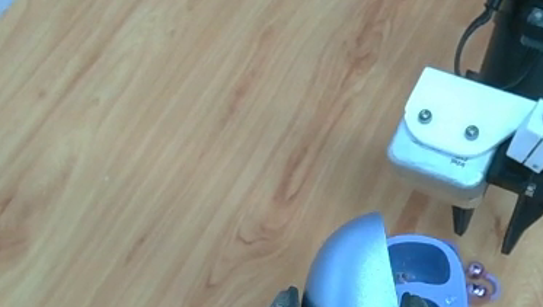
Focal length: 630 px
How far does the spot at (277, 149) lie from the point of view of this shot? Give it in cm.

~50.4 cm.

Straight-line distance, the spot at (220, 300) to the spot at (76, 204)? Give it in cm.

~14.9 cm.

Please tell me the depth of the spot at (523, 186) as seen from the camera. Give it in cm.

~24.1 cm.

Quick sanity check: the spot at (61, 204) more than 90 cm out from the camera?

No.

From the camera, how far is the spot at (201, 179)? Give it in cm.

~50.6 cm.

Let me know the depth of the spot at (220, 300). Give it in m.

~0.449 m.

